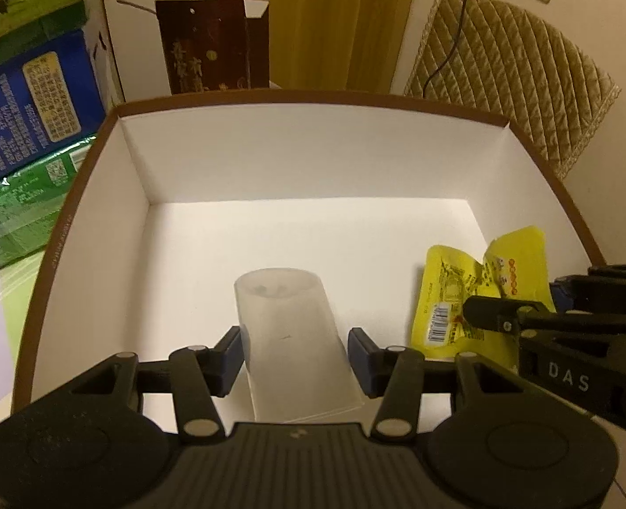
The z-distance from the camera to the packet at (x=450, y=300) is 20.1 cm.
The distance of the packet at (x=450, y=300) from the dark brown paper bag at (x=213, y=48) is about 30.3 cm.
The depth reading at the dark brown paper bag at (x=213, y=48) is 26.4 cm.
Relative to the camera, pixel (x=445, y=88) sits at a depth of 61.5 cm.
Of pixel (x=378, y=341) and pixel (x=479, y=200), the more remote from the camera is pixel (x=479, y=200).
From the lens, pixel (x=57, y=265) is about 13.0 cm away.
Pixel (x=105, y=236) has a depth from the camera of 18.9 cm.
